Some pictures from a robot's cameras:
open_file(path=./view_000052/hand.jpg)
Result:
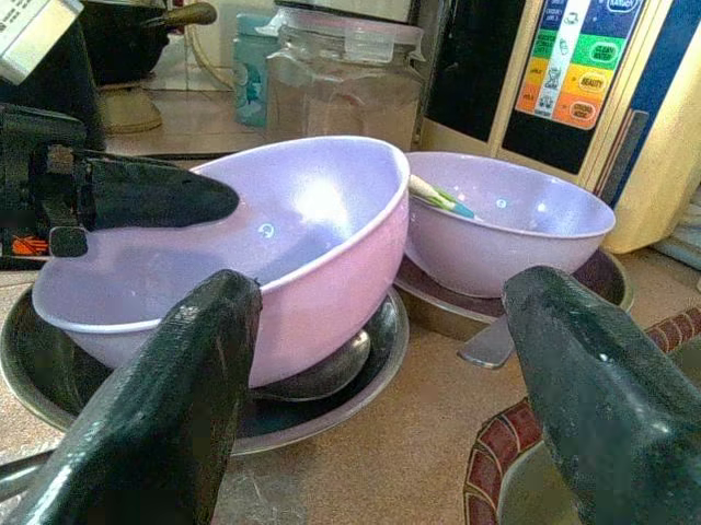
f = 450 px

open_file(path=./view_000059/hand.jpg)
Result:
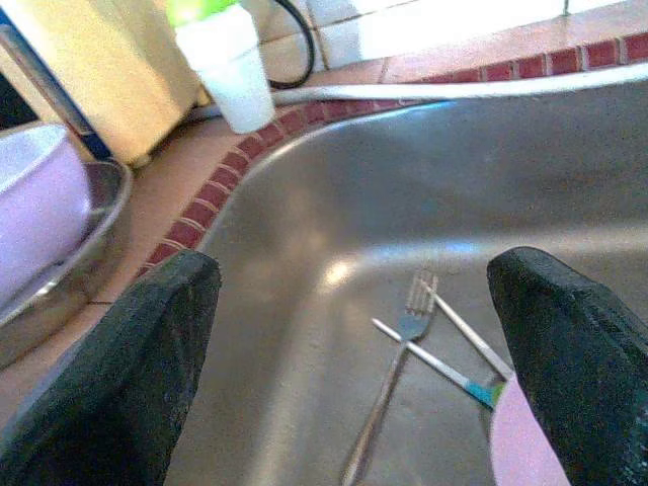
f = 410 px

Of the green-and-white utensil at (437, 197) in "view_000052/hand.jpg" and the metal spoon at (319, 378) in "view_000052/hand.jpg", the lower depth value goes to the metal spoon.
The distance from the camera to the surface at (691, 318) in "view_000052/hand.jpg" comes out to 12 inches.
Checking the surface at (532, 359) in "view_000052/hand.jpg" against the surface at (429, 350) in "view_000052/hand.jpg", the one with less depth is the surface at (532, 359) in "view_000052/hand.jpg".
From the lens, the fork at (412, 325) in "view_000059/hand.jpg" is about 13 inches away.
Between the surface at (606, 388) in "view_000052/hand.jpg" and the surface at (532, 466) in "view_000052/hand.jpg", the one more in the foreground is the surface at (606, 388) in "view_000052/hand.jpg".
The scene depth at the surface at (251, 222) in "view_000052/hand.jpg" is 10 inches.
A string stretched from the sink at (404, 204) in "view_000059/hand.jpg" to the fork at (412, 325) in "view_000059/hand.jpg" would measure 4 inches.
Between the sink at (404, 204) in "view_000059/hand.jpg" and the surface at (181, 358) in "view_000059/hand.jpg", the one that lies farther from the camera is the sink at (404, 204) in "view_000059/hand.jpg".
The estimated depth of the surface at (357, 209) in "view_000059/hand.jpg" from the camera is 13 inches.
